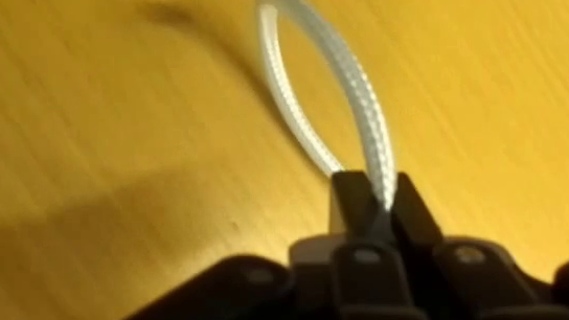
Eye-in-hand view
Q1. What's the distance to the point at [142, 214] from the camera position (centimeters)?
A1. I'd say 21.2 cm.

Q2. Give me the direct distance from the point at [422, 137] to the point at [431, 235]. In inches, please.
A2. Just about 4.6 in.

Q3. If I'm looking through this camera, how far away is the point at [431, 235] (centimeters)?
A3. Somewhere near 14.3 cm.

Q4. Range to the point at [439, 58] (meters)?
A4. It's 0.262 m away.

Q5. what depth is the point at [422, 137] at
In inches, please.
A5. 10.0 in or so.

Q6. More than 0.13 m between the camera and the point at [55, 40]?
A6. Yes.

